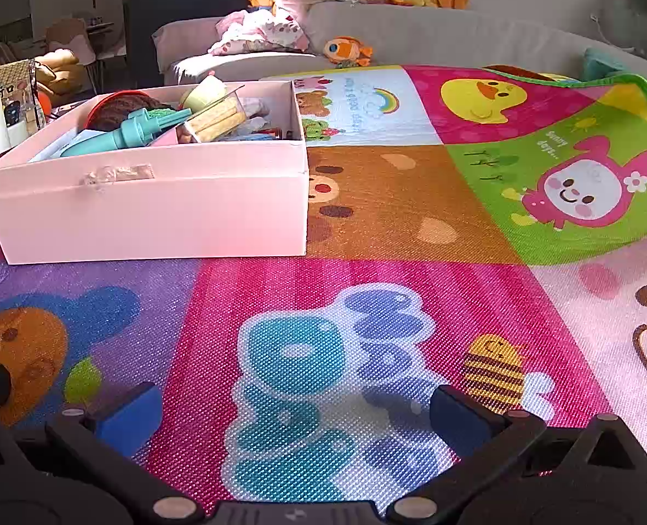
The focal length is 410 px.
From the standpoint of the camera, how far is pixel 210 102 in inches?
11.71

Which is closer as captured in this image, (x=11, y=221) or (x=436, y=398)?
(x=436, y=398)

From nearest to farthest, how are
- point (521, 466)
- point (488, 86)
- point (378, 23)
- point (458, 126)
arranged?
point (521, 466), point (458, 126), point (488, 86), point (378, 23)

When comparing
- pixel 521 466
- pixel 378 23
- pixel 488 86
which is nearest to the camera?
pixel 521 466

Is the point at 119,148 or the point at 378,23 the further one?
the point at 378,23

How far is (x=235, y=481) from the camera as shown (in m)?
0.121

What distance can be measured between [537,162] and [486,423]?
0.322 metres

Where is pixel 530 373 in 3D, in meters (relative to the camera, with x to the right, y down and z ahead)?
(0.096, 0.049, 0.166)

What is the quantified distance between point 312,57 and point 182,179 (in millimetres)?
1556

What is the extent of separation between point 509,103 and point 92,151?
0.449 m

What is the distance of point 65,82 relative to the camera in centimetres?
172.6

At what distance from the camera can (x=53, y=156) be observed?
0.810 feet

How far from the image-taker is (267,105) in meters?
0.338

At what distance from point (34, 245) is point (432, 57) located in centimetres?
131.6

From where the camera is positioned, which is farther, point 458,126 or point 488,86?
point 488,86

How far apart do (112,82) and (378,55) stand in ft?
10.232

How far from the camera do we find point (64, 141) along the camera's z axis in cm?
26.9

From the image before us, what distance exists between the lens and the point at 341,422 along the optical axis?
144mm

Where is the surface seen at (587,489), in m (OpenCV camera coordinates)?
(0.046, 0.037, 0.051)

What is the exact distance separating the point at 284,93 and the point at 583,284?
277mm

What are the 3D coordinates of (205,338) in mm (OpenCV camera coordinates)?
(-53, 34, 176)

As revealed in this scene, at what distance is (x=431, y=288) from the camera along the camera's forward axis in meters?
0.214

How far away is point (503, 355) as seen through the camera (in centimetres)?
17.6
